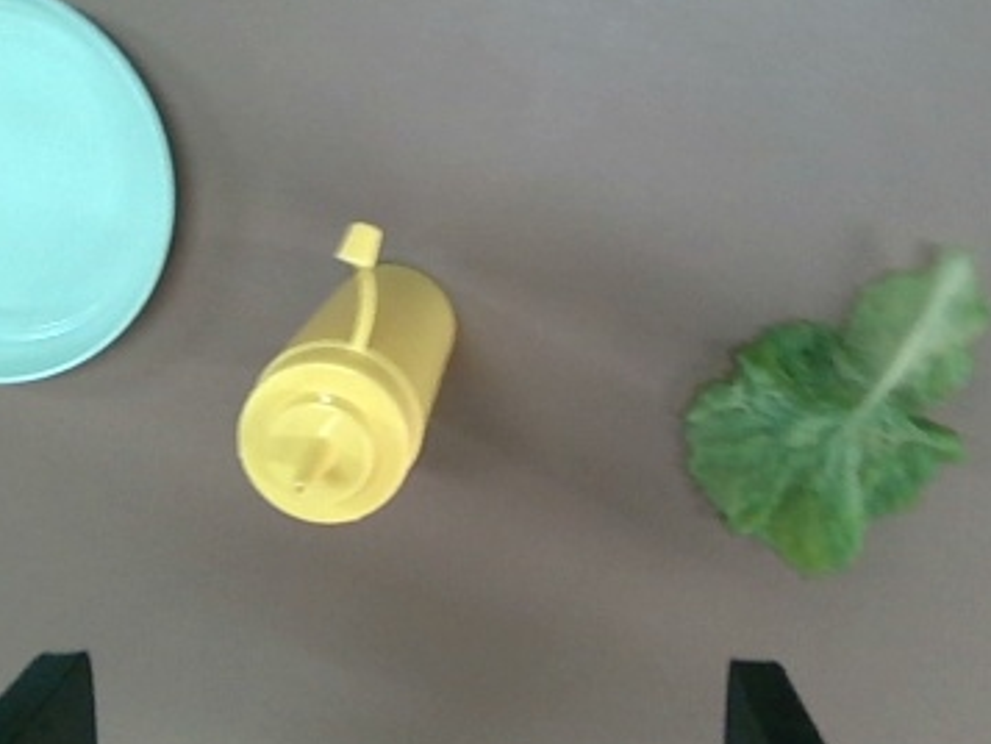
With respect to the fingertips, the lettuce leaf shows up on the right side of the frame.
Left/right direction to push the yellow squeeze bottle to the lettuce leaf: right.
